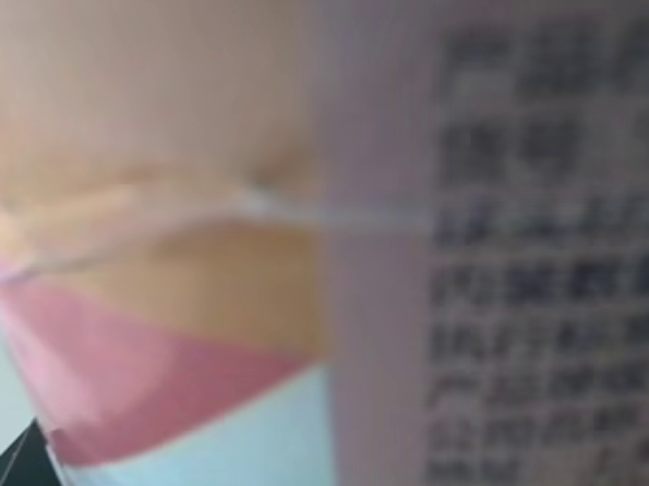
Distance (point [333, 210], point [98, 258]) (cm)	1.7
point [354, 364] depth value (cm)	4.7
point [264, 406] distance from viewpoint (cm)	5.0
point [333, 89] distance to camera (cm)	4.2
